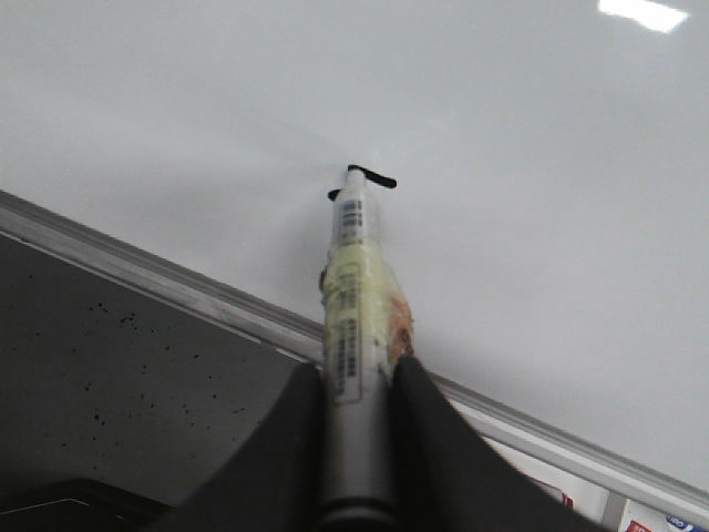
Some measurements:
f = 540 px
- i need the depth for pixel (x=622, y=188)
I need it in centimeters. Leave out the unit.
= 21
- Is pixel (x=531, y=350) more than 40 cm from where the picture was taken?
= No
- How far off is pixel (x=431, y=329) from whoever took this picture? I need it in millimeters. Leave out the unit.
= 261
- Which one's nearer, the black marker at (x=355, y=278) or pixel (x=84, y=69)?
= black marker at (x=355, y=278)
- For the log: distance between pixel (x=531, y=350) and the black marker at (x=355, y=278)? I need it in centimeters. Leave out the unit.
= 16
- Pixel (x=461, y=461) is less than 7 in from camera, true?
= Yes
